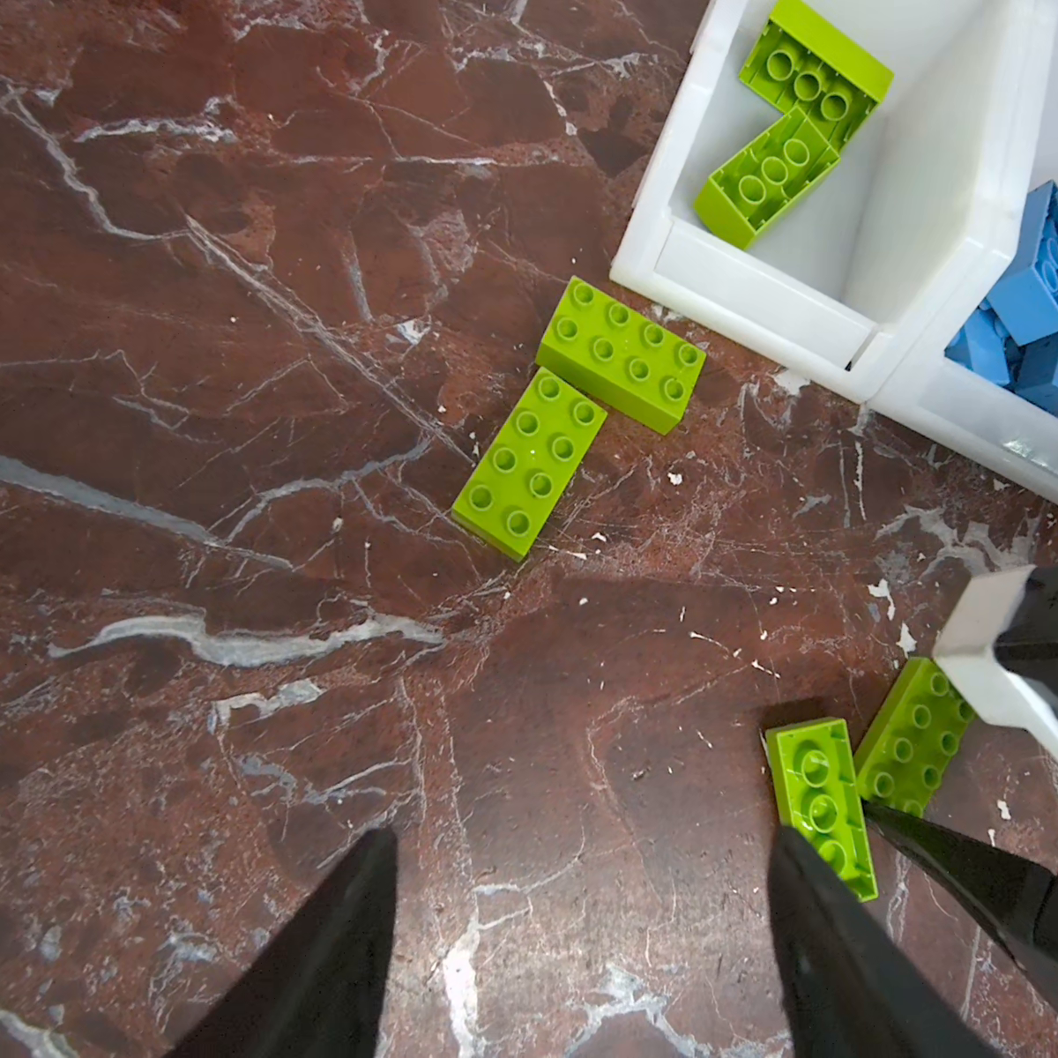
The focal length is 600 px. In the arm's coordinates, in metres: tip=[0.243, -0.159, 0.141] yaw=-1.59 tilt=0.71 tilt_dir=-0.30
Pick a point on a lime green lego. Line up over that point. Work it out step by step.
Lime green lego: pixel (516, 487)
Going straight down, the gripper lands at: (490, 751)
Offset right in the picture ≈ 0.005 m
Offset up in the picture ≈ 0.090 m
Picture right, in the arm's axes = (cos(yaw), sin(yaw)) = (cos(-1.59), sin(-1.59)) = (-0.019, -1.000)
Picture up, in the arm's axes = (-sin(yaw), cos(yaw)) = (1.000, -0.019)
Move = offset right · picture right + offset up · picture up = 0.005 · (-0.019, -1.000) + 0.090 · (1.000, -0.019) = (0.090, -0.007) m
Goal = tip + move = (0.243, -0.159) + (0.090, -0.007) = (0.333, -0.166) m
Distance to move = √(0.090² + (-0.007)²) = 0.090 m
Lined up already (within 0.02 m)? 0.090 ≥ 0.02, so no
